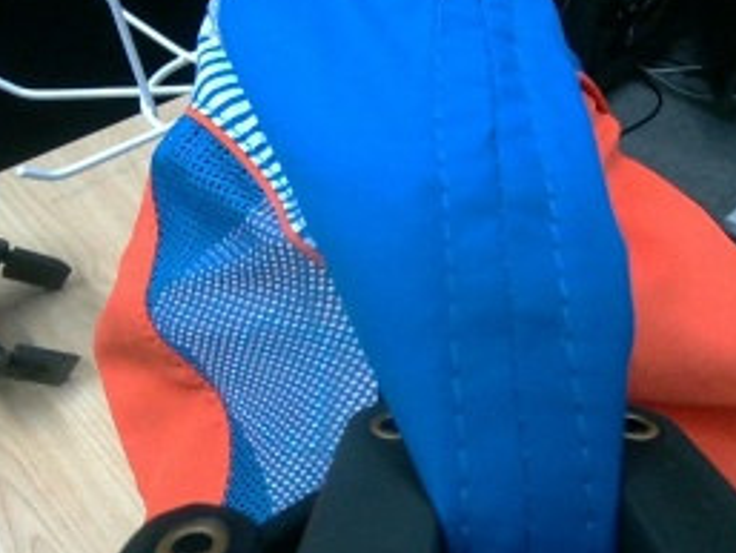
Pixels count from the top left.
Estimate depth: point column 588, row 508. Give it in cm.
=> Around 6.3 cm.
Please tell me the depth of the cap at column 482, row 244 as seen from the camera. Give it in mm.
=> Around 68 mm.
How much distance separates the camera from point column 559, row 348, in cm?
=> It's roughly 6.5 cm from the lens.
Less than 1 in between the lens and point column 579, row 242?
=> no
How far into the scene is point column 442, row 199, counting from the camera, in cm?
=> Its depth is about 6.9 cm.
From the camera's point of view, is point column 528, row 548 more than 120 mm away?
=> no
